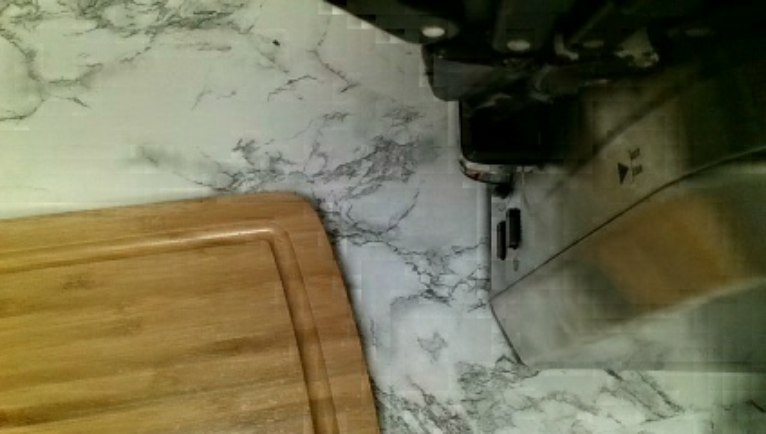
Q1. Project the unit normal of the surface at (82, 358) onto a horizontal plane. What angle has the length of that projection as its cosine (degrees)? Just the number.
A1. 89

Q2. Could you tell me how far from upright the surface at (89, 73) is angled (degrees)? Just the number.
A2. 90

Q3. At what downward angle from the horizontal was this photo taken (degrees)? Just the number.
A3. 71

